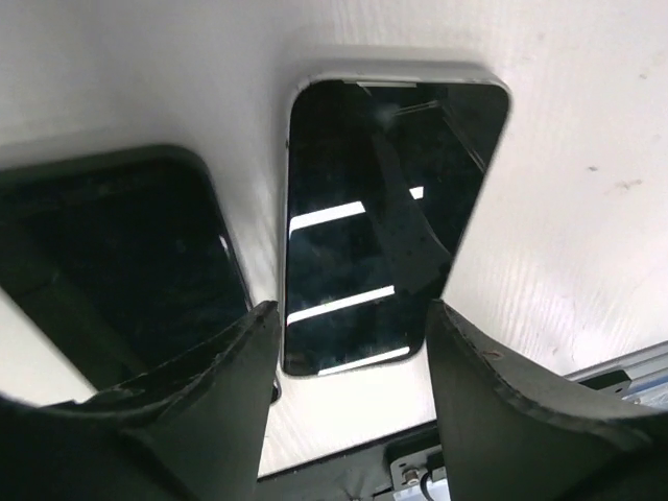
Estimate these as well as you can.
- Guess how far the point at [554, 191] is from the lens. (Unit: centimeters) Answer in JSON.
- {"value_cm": 18}
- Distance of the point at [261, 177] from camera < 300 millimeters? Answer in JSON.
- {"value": true}
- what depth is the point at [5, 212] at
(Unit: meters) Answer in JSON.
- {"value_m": 0.13}
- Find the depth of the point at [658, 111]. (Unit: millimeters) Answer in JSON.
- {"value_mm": 165}
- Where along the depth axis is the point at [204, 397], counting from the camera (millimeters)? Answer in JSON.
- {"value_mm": 79}
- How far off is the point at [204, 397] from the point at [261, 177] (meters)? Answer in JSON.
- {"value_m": 0.08}
